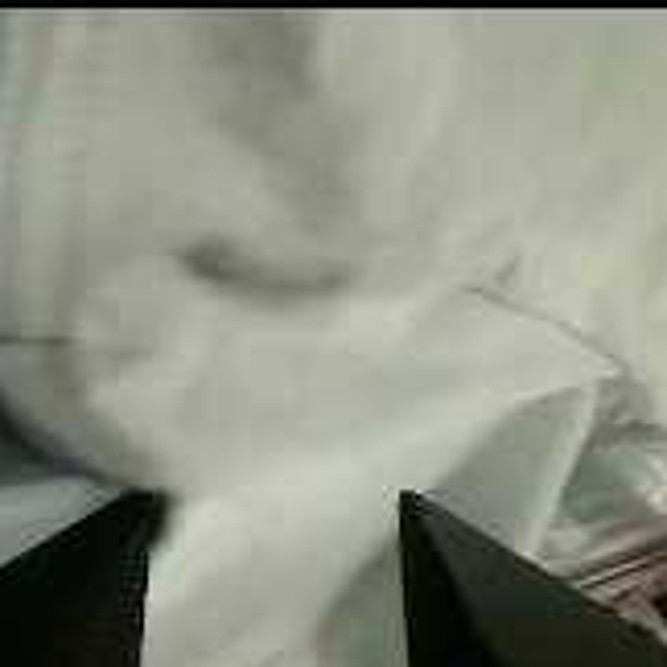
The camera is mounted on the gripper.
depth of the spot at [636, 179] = 205 millimetres
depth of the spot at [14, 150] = 114 millimetres
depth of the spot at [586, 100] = 173 millimetres
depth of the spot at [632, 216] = 216 millimetres
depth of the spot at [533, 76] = 160 millimetres
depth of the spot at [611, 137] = 188 millimetres
